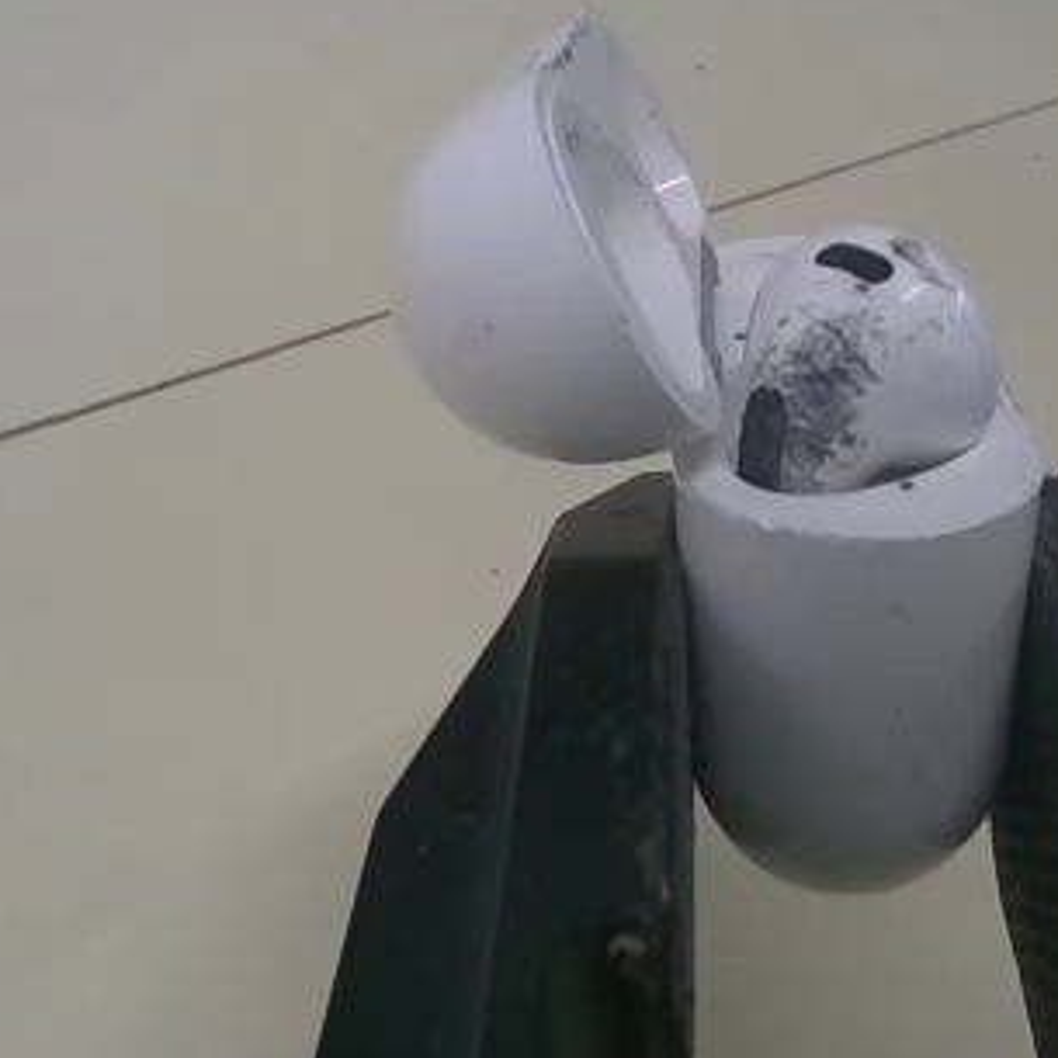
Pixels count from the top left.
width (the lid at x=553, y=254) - 0.7 inches
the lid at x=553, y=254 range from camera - 2.6 inches
